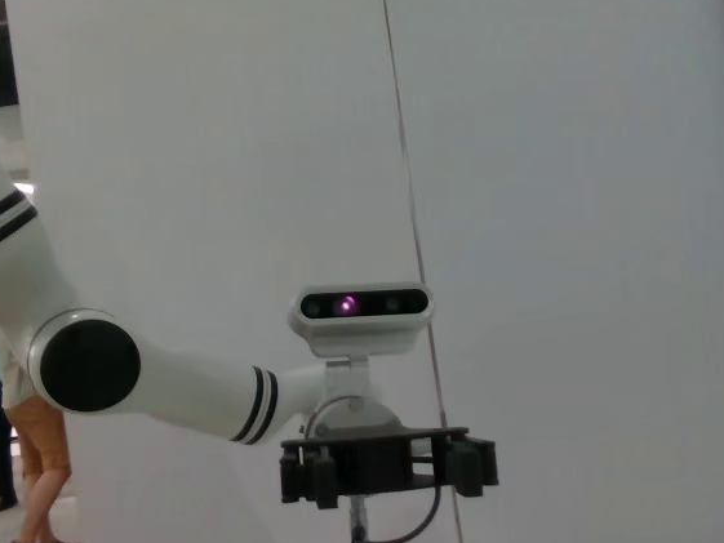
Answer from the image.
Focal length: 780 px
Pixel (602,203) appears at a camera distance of 84.4 cm.
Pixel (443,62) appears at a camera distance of 83.7 cm.
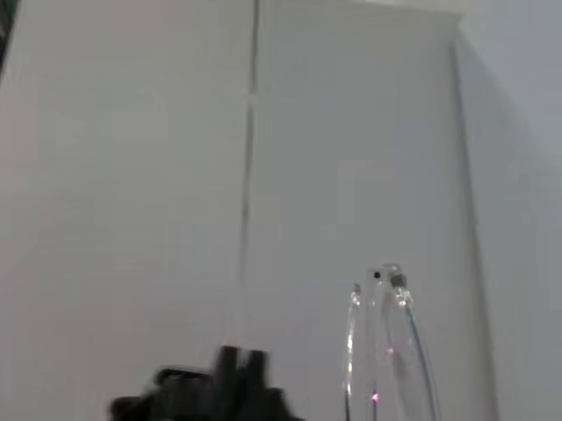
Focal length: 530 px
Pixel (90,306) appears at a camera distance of 72.3 cm.
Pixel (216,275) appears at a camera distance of 75.5 cm.
